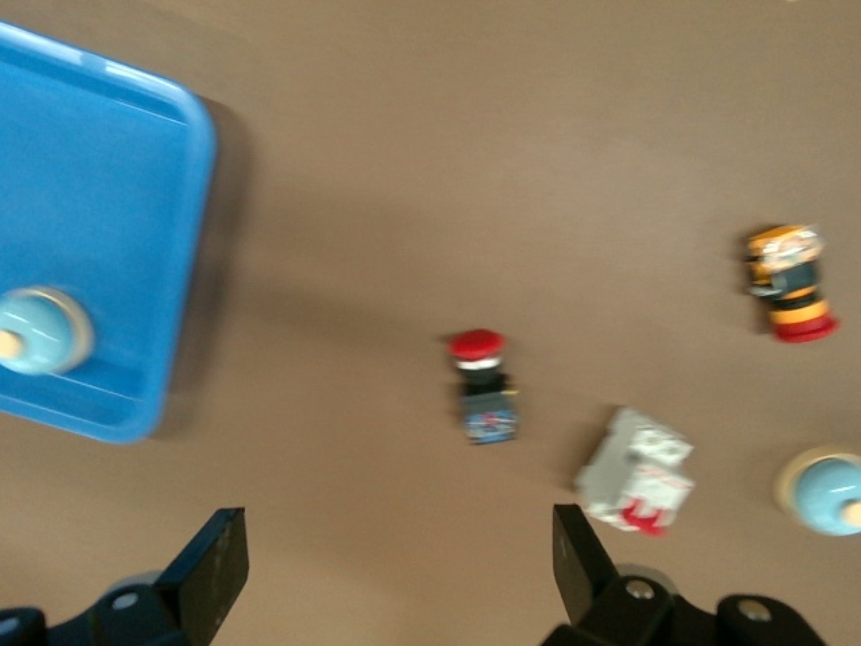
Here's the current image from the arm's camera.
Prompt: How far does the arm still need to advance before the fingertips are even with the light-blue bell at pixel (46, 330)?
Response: About 20.8 centimeters along the axis.

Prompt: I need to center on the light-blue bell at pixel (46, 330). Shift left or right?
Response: That's left.

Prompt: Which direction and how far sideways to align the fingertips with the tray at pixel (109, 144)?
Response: It's 21.2 centimeters left.

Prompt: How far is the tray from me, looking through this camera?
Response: Its depth is about 35.7 centimeters.

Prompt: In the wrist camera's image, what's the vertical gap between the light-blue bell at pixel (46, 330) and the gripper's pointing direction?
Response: 3.2 centimeters up in the wrist view.

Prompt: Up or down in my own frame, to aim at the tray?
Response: Up from the camera's view.

